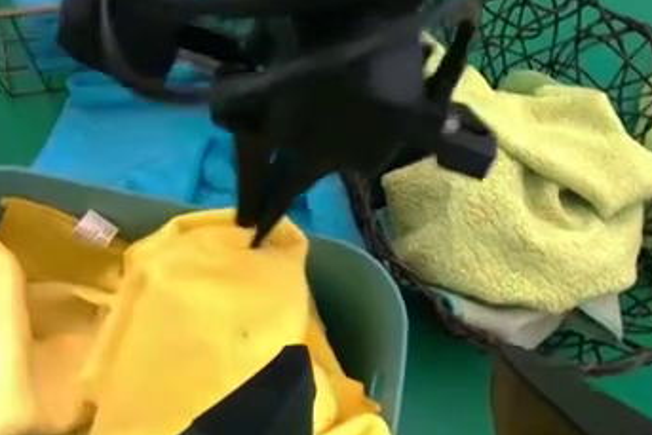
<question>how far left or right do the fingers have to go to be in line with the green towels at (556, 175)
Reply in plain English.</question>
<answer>Close to 12.6 centimeters to the right.</answer>
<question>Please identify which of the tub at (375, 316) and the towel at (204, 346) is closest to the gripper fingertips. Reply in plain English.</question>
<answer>It would be the towel.</answer>
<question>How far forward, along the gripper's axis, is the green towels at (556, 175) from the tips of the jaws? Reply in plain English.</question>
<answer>Still 30.1 centimeters.</answer>
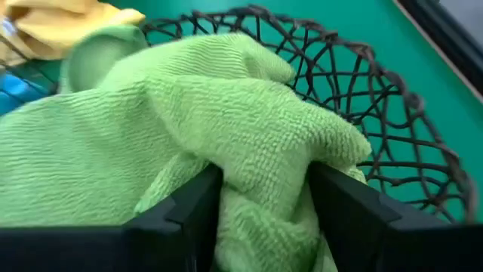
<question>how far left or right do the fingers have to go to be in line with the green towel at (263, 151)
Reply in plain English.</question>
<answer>Close to 0.3 centimeters to the left.</answer>
